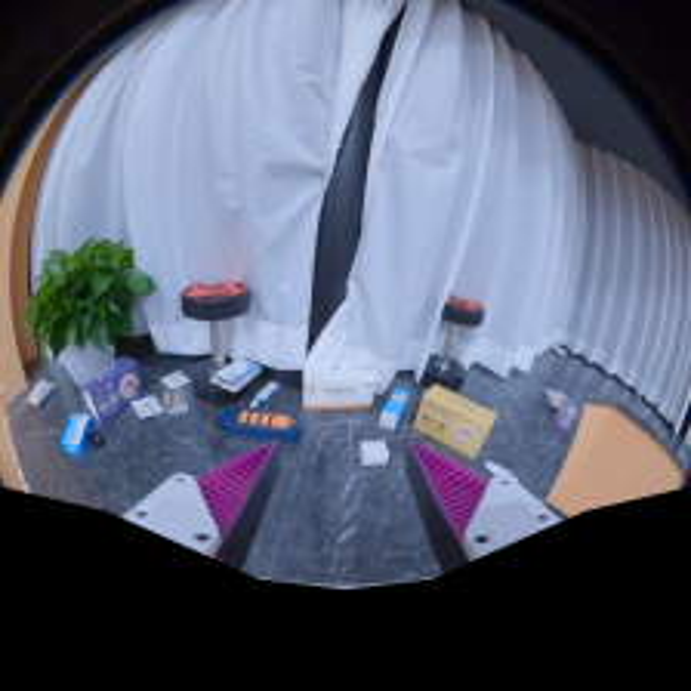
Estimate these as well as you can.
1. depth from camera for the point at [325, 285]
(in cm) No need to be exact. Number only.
61
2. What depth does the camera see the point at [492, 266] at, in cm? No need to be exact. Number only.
72
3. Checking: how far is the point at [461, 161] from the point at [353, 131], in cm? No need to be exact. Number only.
26
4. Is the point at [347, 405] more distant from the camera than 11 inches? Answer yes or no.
yes
